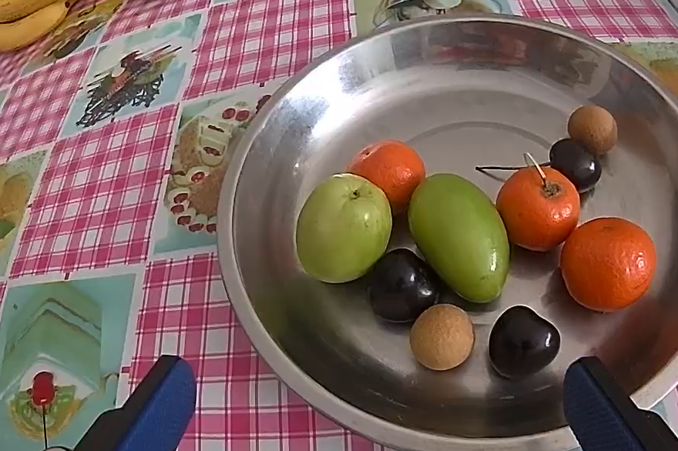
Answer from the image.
Operator: Were the wrist camera rolled upside down about its lens axis, would the oval green fruit at (460, 235) show up to the right or left of the round green fruit at (344, 228)?
Robot: left
Operator: If the robot finishes with the oval green fruit at (460, 235) and moves on to the round green fruit at (344, 228), is its sideways motion in the image to the left or right?
Robot: left
Operator: Relative to the steel bowl at (456, 62), is steering to the right a move away from or toward it?
Robot: toward
